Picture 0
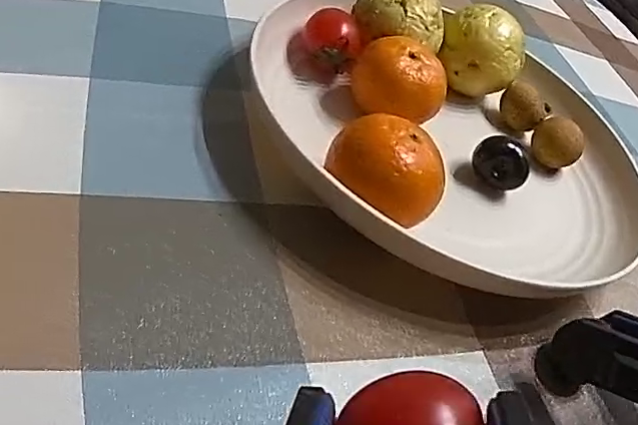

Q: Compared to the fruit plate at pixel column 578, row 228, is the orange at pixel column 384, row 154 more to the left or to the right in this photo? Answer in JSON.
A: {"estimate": "left"}
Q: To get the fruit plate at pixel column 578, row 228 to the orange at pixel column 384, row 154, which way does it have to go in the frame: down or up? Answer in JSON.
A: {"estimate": "up"}
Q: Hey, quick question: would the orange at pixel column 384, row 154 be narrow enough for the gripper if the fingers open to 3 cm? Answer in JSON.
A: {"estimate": false}
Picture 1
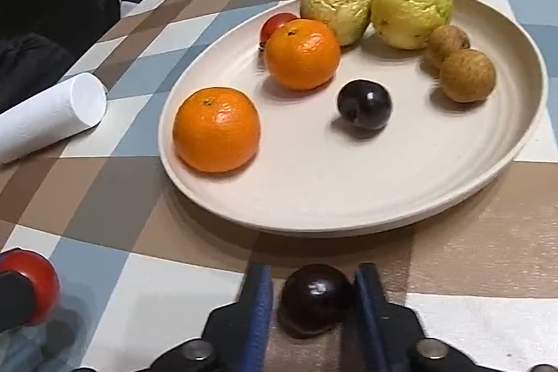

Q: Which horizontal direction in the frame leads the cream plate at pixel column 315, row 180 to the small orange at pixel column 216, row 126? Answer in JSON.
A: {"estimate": "left"}
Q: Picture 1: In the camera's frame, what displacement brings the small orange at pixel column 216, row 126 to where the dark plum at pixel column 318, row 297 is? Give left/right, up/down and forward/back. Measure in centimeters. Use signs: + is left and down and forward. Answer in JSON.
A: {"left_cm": -4.4, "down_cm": 6.2, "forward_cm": -4.6}
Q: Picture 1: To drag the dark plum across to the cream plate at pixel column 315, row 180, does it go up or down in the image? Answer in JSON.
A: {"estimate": "up"}
